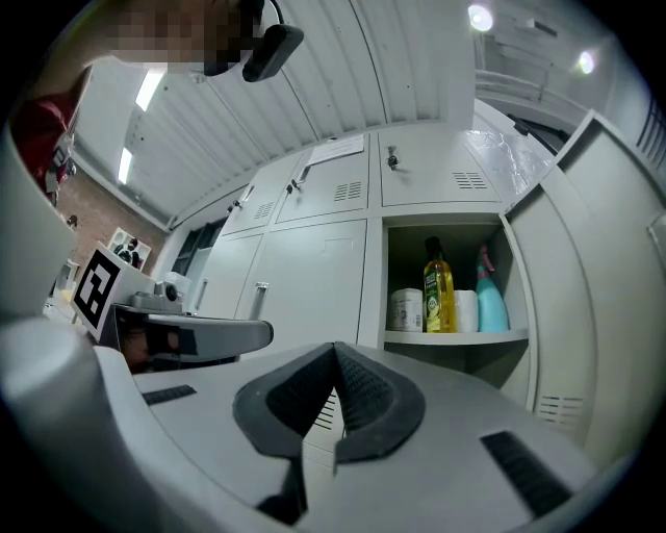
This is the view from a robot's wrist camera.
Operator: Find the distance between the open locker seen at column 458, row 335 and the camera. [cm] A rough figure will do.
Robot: roughly 21 cm
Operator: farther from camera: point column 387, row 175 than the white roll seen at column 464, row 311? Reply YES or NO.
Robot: YES
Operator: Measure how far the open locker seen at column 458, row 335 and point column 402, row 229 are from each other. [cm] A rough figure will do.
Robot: roughly 23 cm
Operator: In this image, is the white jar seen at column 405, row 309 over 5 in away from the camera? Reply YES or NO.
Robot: YES
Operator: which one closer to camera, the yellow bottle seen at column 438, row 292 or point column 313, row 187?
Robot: the yellow bottle seen at column 438, row 292
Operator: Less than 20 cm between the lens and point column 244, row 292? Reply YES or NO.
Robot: NO
